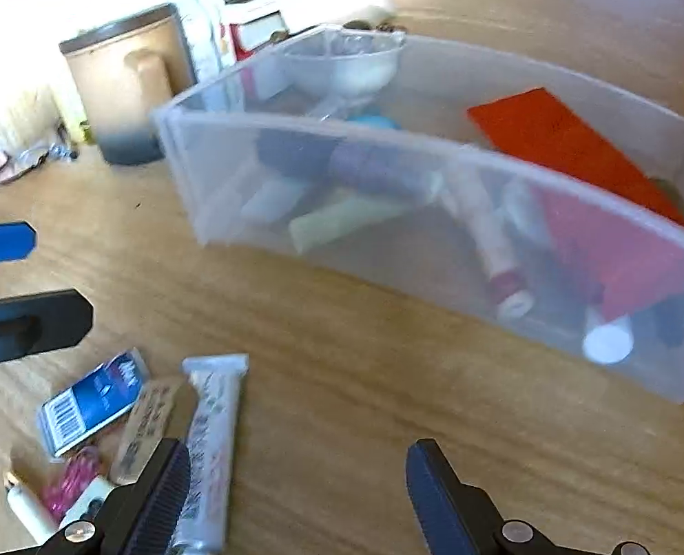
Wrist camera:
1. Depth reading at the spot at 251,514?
The camera is 11.7 centimetres from the spot at 251,514.
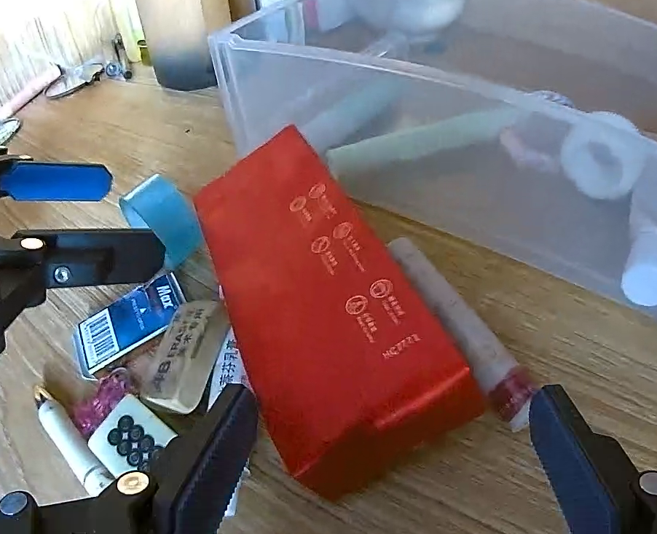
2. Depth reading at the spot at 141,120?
The camera is 29.4 centimetres from the spot at 141,120.
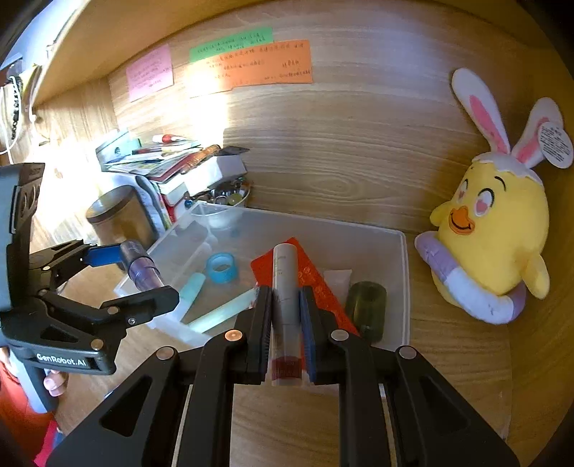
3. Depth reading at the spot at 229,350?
The camera is 6.7 centimetres from the spot at 229,350.
